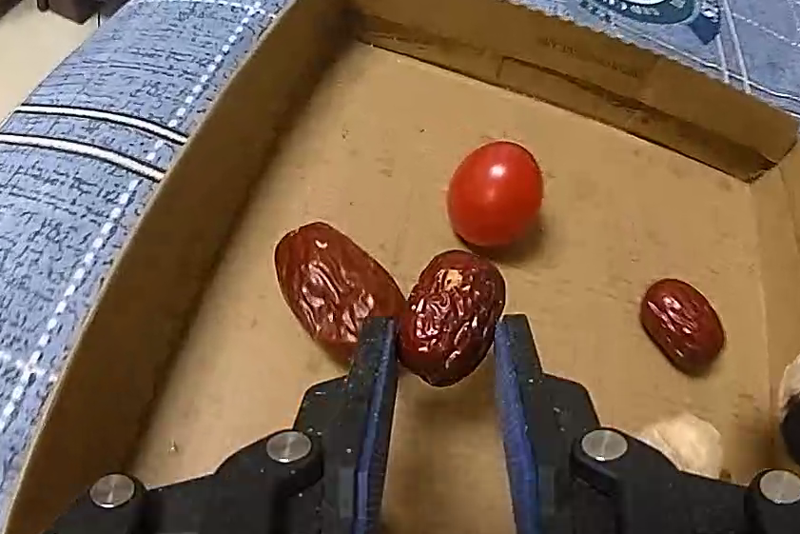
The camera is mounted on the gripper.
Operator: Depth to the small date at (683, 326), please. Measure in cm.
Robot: 16.7 cm.
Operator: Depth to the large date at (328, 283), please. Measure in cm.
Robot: 14.0 cm.
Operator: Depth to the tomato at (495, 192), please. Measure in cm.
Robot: 16.6 cm.
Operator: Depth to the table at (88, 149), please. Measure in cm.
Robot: 16.2 cm.
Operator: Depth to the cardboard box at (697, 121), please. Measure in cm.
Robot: 22.1 cm.
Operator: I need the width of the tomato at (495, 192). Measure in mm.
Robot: 31 mm.
